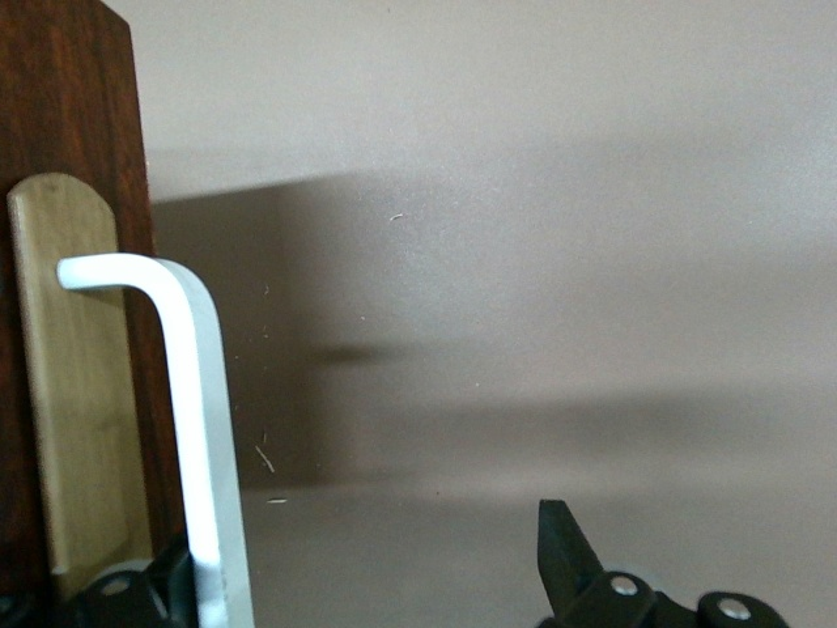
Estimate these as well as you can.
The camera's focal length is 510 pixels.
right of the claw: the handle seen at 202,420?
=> no
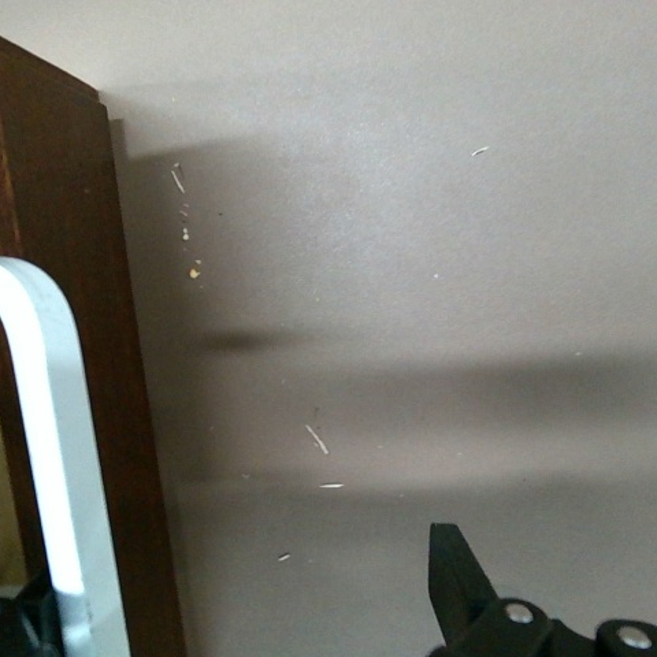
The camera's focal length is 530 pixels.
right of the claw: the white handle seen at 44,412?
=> no
